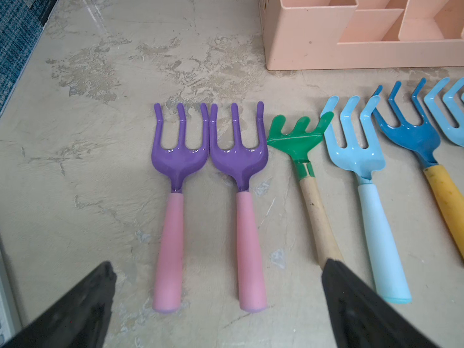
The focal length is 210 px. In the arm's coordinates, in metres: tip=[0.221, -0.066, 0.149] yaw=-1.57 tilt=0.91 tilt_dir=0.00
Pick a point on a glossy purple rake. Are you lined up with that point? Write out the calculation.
Glossy purple rake: at (239, 161)
Where the gripper would land if lowered straight down: (223, 266)
Error right in the picture ~ 0.018 m
Error up in the picture ~ 0.106 m
Picture right, in the arm's axes = (cos(yaw), sin(yaw)) = (cos(-1.57), sin(-1.57)) = (0.001, -1.000)
Picture up, in the arm's axes = (-sin(yaw), cos(yaw)) = (1.000, 0.001)
Move = error right * picture right + error up * picture up = 0.018 * (0.001, -1.000) + 0.106 * (1.000, 0.001) = (0.106, -0.018) m
New position = tip + move = (0.221, -0.066) + (0.106, -0.018) = (0.327, -0.084) m
Length of the move = sqrt(0.106**2 + (-0.018)**2) = 0.108 m
Lined up (within 0.02 m)? 0.108 >= 0.02, so no
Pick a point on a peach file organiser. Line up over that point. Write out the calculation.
Peach file organiser: at (343, 17)
Where the gripper would land if lowered straight down: (223, 266)
Error right in the picture ~ 0.135 m
Error up in the picture ~ 0.237 m
Picture right, in the arm's axes = (cos(yaw), sin(yaw)) = (cos(-1.57), sin(-1.57)) = (0.001, -1.000)
Picture up, in the arm's axes = (-sin(yaw), cos(yaw)) = (1.000, 0.001)
Move = error right * picture right + error up * picture up = 0.135 * (0.001, -1.000) + 0.237 * (1.000, 0.001) = (0.237, -0.135) m
New position = tip + move = (0.221, -0.066) + (0.237, -0.135) = (0.458, -0.201) m
Length of the move = sqrt(0.237**2 + (-0.135)**2) = 0.273 m
Lined up before the move (within 0.02 m)? 0.273 >= 0.02, so no
